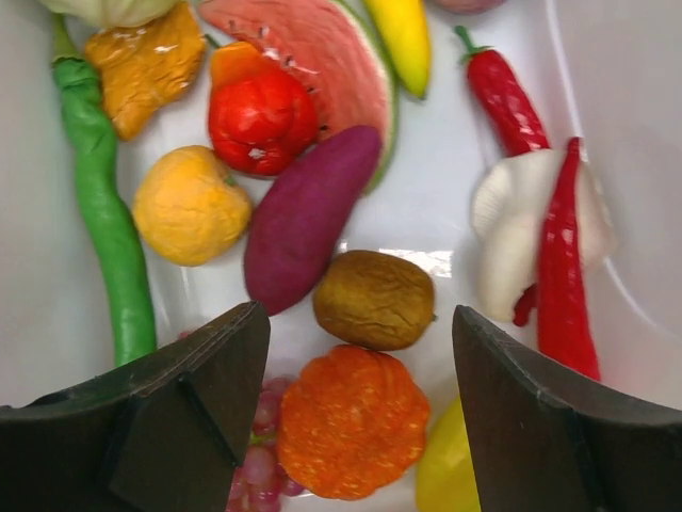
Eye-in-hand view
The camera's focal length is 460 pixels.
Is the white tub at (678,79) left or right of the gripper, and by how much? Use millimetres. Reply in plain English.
In the left-right direction, the white tub at (678,79) is displaced from the claw by 122 millimetres to the right.

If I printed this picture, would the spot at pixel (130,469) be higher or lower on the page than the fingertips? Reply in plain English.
The spot at pixel (130,469) is lower in the picture.

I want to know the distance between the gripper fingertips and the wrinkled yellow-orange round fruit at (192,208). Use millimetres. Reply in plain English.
Distance from the fingertips to the wrinkled yellow-orange round fruit at (192,208): 121 millimetres.

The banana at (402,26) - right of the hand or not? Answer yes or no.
yes

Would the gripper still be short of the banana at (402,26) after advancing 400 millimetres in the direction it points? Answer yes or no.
no

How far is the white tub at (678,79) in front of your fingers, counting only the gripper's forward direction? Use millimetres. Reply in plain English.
The gripper's remaining advance to be level with the white tub at (678,79) is 86 millimetres.

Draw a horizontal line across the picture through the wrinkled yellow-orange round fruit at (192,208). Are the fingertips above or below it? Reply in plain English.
In the picture, the fingertips are below the wrinkled yellow-orange round fruit at (192,208).

